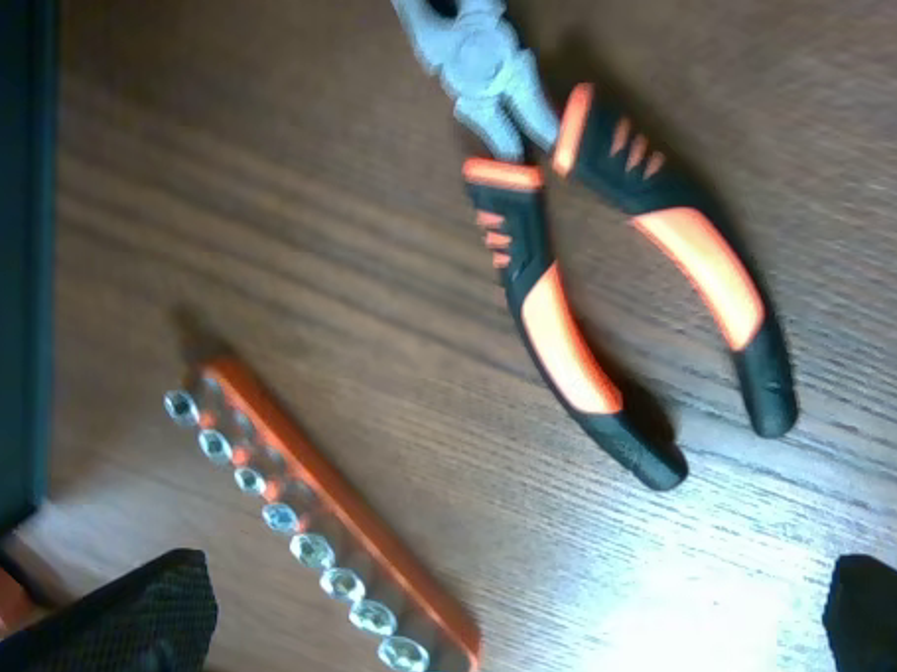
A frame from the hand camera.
A robot computes the horizontal offset from the bit strip at <318, 552> to the pliers at <570, 343> in image pixels, with x increasing rightward. Is that offset positive or negative?
=> positive
Rotating the picture 90 degrees counterclockwise, which would sit farther left, the pliers at <570, 343> or the bit strip at <318, 552>?
=> the pliers
If the gripper visits the bit strip at <318, 552> and then comes home, is the homeward part of the trip rightward as seen from the wrist camera?
=> yes
